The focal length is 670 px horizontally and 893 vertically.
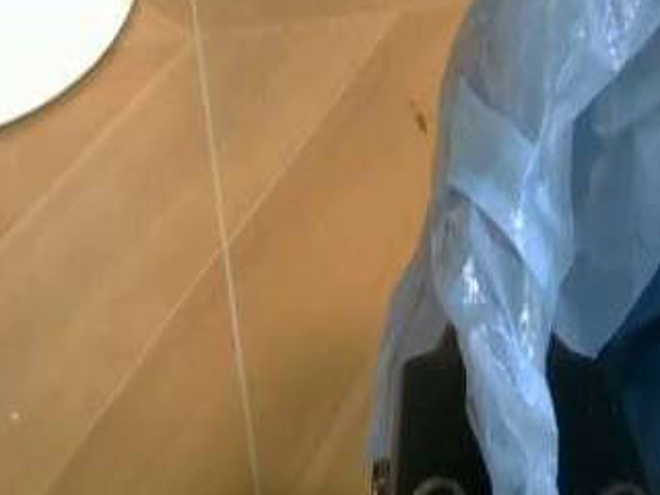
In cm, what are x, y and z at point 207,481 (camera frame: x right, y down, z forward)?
(-7.9, 11.8, 44.9)

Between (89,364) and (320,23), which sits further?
(320,23)

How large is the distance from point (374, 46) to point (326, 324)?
0.815 feet

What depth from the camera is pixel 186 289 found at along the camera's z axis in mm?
523

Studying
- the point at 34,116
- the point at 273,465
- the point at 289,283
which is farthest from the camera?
the point at 34,116

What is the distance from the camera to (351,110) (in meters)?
0.618

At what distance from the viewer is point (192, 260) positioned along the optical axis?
536 mm

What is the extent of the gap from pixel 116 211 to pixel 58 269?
0.181 feet

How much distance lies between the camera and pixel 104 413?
18.60 inches

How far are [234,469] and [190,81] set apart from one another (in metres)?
0.289

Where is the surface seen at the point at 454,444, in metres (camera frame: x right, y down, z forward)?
(0.020, 0.023, 0.100)

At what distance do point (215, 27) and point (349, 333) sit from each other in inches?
11.19

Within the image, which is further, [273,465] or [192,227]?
[192,227]

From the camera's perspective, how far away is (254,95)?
0.624 meters

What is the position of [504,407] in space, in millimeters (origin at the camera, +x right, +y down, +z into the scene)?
(25, 17, 91)

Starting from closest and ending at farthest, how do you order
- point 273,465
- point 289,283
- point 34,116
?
1. point 273,465
2. point 289,283
3. point 34,116

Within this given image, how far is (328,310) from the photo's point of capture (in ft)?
1.690

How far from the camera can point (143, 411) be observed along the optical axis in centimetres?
47.3

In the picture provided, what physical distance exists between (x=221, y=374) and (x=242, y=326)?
33 mm

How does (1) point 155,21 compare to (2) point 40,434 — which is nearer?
(2) point 40,434

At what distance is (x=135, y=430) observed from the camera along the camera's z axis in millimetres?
466

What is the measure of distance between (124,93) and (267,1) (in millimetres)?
157

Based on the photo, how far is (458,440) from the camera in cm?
10.0
